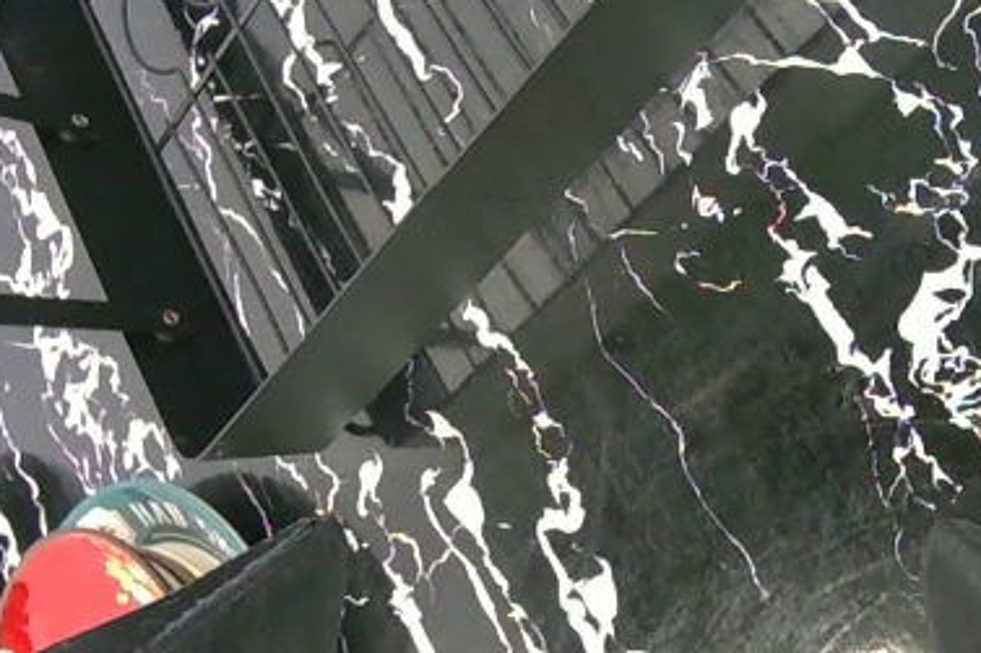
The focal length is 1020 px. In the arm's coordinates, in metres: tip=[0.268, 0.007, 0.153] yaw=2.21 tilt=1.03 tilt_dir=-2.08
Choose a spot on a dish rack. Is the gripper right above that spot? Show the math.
Dish rack: pixel (323, 27)
Where the gripper would land: (937, 499)
Gap right in the picture ~ -0.231 m
Gap up in the picture ~ 0.175 m
Picture right, in the arm's axes = (cos(yaw), sin(yaw)) = (cos(2.21), sin(2.21)) = (-0.597, 0.803)
Picture up, in the arm's axes = (-sin(yaw), cos(yaw)) = (-0.803, -0.597)
Move = gap right * picture right + gap up * picture up = -0.231 * (-0.597, 0.803) + 0.175 * (-0.803, -0.597) = (-0.003, -0.290) m
New position = tip + move = (0.268, 0.007) + (-0.003, -0.290) = (0.265, -0.283) m
Length of the move = sqrt((-0.003)**2 + (-0.290)**2) = 0.290 m
Lined up (within 0.02 m)? 0.290 >= 0.02, so no
